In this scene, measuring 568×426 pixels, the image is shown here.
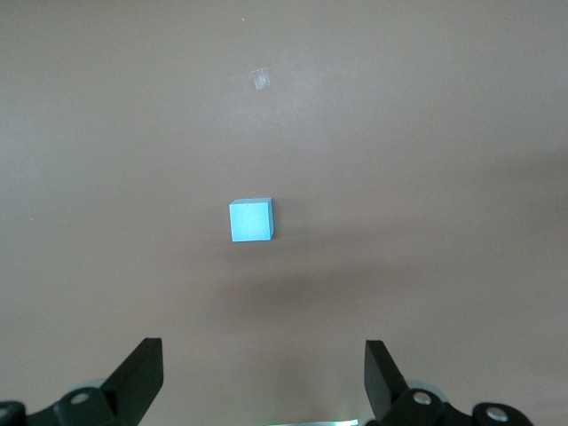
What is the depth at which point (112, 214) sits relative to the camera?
1.960ft

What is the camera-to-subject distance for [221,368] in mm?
651

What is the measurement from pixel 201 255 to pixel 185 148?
185 millimetres

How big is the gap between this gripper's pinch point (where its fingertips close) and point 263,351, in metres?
0.513

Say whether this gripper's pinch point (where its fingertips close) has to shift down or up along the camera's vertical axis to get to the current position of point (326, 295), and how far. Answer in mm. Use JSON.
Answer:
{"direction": "down", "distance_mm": 78}

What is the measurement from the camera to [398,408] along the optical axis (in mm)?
102

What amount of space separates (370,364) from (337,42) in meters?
0.507

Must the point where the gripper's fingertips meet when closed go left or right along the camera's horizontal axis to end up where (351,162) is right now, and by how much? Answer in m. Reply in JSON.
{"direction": "right", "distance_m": 0.115}

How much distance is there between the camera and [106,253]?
0.613m

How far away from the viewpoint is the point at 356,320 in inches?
24.37

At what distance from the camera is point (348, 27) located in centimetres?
52.0

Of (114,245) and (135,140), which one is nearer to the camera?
(135,140)

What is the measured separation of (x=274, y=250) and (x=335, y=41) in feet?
1.147

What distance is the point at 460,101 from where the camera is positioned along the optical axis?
536 mm

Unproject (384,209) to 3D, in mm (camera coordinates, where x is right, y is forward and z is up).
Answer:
(164, 576, 13)

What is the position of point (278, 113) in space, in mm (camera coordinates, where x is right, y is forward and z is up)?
(-14, 551, 166)

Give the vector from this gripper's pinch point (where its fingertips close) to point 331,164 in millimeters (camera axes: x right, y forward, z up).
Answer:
(84, 400, 148)

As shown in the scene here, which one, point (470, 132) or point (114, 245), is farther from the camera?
point (114, 245)

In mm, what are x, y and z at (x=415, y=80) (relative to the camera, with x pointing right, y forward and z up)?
(201, 532, 212)

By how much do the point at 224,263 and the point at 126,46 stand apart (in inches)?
15.15

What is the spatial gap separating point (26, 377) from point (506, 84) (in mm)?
1011

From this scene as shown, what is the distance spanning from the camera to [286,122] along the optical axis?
0.554 meters

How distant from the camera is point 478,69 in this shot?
0.525m

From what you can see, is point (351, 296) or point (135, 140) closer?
point (135, 140)

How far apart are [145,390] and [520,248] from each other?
636 millimetres
